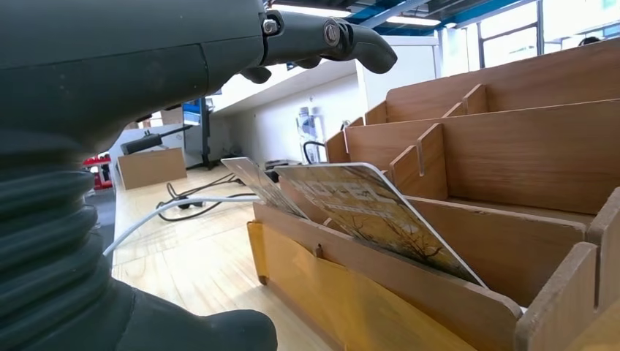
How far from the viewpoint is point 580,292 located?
0.07m

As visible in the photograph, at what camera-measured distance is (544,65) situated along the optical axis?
17.2cm

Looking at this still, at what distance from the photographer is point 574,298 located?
0.236ft

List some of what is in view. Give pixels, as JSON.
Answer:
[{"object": "key cards", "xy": [373, 211]}]
